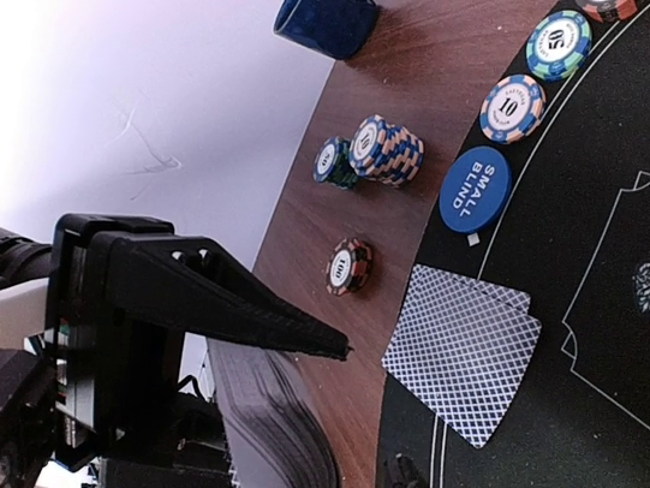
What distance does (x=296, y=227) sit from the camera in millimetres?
419

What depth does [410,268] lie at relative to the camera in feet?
0.793

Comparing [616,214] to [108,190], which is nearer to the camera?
[616,214]

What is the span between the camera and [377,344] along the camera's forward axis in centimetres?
24.9

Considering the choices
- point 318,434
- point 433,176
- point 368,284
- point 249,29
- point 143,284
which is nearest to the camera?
point 318,434

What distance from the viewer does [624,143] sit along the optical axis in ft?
0.434

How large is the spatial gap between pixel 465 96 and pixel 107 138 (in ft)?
1.435

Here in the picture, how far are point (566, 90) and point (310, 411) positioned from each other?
0.181 metres

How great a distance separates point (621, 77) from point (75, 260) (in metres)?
0.230

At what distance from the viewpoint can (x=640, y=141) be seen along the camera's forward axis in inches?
4.93

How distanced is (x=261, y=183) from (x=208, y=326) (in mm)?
443

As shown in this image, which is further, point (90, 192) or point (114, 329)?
point (90, 192)

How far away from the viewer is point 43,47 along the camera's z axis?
1.269 feet

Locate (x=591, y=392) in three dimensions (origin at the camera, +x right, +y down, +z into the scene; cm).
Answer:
(9.8, 5.4, 12.1)

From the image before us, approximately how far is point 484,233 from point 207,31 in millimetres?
431

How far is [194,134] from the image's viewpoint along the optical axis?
497mm

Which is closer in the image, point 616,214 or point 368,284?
point 616,214

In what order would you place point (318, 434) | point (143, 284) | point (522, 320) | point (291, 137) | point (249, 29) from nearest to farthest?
point (318, 434)
point (143, 284)
point (522, 320)
point (249, 29)
point (291, 137)

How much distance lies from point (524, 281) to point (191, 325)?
0.137 meters

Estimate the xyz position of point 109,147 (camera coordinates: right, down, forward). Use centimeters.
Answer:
(-27.9, -12.7, 47.1)

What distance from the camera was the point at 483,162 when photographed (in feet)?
0.655

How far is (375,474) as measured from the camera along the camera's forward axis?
0.696ft

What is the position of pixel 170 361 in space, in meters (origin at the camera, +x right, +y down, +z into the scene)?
(-0.069, 0.051, 0.167)
